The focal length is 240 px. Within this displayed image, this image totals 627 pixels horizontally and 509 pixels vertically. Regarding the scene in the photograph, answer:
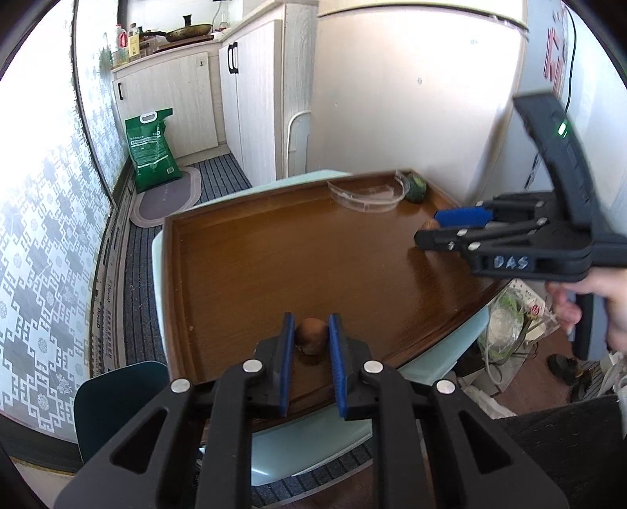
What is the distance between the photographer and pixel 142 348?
51.5 centimetres

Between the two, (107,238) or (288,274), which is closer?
(288,274)

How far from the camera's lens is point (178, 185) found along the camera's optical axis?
1.070m

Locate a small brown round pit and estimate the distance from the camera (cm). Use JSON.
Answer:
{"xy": [310, 340], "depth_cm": 11.7}

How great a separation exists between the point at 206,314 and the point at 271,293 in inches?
1.76

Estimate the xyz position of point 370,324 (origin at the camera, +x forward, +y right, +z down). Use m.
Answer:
(0.140, 0.036, 0.040)

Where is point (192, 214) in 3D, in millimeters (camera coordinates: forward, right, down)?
(184, -100, -38)

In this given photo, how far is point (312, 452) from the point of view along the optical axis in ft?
0.312

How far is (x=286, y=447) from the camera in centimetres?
9.6

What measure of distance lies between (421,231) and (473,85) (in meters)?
0.180

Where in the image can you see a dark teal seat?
(113, 395)

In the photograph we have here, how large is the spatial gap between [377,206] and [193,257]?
0.171 m

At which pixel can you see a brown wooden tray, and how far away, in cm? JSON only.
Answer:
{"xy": [274, 250], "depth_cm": 17.9}

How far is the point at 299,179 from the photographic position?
0.911 feet

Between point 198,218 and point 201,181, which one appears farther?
point 201,181

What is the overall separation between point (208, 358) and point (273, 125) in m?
0.542

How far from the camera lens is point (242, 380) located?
70 millimetres

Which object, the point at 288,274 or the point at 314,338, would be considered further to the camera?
the point at 288,274

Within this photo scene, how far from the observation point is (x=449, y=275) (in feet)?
0.554

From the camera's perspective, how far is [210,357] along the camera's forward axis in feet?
0.395
